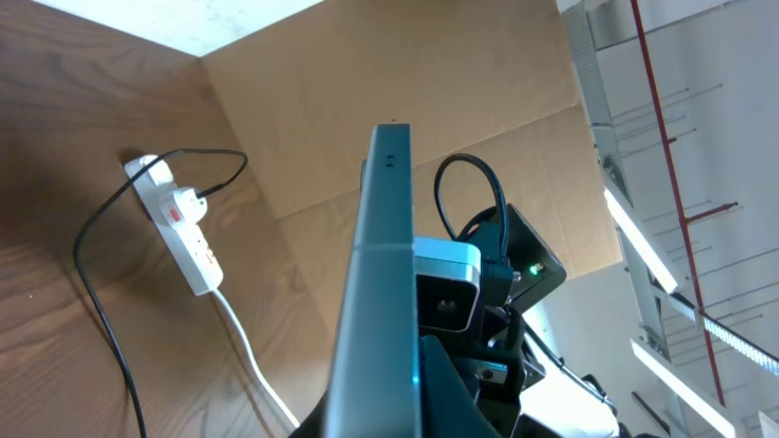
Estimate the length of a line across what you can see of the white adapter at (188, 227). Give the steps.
True size ≈ 18.8 cm
Edge pixels: (153, 166), (220, 282)
Apparent size = √((220 - 153)² + (282 - 166)²) = 134 px
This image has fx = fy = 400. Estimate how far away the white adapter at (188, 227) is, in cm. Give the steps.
Distance = focal length × true size / apparent size = 400 × 18.8 / 134 = 56.1 cm
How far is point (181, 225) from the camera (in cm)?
52.7
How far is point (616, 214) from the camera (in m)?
3.084
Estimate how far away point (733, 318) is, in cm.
334.6
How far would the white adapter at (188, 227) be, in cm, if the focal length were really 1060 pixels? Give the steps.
Distance = focal length × true size / apparent size = 1060 × 18.8 / 134 = 148.7 cm
